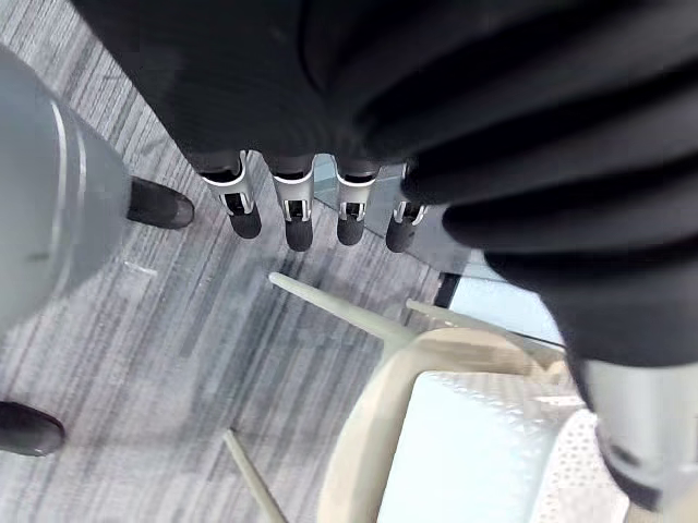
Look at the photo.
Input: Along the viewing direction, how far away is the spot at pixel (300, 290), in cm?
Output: Somewhere near 59.8cm.
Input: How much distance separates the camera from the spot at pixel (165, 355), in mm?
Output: Approximately 599mm.
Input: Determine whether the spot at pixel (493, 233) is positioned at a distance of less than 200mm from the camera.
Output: yes
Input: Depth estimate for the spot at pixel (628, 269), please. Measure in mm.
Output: Its depth is about 60mm.
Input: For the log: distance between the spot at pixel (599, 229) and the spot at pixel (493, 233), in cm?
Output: Around 1.9cm, point to point.
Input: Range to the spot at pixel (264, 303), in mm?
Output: Close to 681mm.
